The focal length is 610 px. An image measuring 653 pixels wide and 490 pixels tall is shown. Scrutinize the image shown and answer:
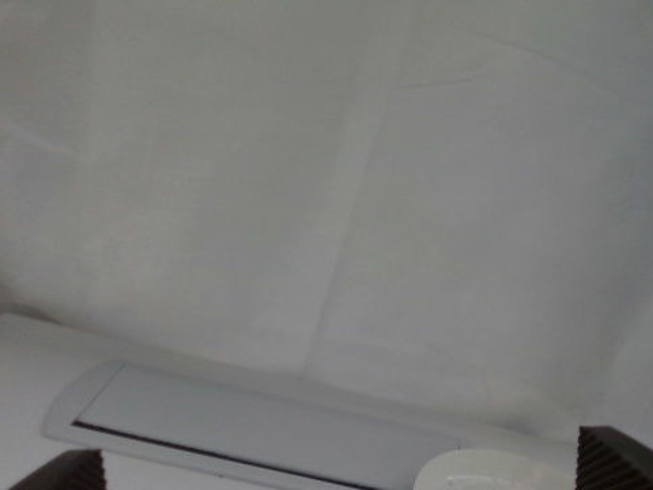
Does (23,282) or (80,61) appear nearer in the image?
(80,61)

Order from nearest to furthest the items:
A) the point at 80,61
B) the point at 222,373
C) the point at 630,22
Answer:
the point at 630,22 → the point at 80,61 → the point at 222,373

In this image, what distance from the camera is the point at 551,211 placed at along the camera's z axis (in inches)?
19.87

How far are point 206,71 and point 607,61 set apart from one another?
0.31 m

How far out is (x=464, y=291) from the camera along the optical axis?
0.54 m

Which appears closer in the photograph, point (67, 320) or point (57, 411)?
point (57, 411)

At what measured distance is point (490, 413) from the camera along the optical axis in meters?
0.57

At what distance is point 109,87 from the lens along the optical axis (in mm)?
509

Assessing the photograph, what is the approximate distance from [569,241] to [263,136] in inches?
10.70

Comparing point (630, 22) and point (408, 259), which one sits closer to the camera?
point (630, 22)

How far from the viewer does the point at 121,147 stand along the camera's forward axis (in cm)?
52.6

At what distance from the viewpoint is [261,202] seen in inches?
20.75

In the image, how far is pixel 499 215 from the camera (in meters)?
0.51

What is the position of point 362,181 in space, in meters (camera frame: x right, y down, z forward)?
(0.030, -0.053, 0.510)

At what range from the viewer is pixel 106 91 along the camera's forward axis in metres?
0.51

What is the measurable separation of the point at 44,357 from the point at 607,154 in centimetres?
49.4

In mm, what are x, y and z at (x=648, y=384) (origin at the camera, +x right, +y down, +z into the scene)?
(300, 130, 556)

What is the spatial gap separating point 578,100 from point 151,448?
41.2 centimetres

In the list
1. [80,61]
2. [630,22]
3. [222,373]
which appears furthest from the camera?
[222,373]

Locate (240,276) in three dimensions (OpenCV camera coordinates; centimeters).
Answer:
(-7.6, 2.8, 55.5)

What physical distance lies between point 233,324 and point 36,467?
7.81 inches

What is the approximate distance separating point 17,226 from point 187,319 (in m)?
0.17

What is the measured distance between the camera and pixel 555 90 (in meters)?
0.47
